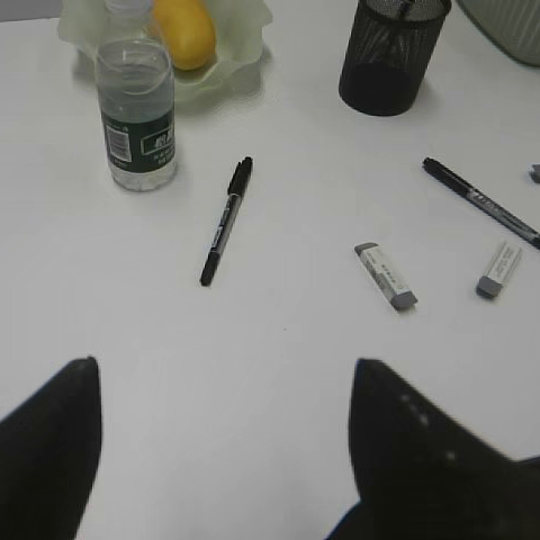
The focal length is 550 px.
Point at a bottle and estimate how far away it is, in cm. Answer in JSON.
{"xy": [135, 73], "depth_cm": 39.2}
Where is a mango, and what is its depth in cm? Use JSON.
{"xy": [185, 21], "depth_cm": 56.5}
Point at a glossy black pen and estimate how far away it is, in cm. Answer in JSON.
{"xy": [237, 186], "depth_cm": 47.3}
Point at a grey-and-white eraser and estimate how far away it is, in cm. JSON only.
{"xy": [507, 255], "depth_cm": 43.3}
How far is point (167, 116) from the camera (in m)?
0.430
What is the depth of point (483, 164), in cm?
51.1
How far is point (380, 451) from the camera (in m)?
0.100
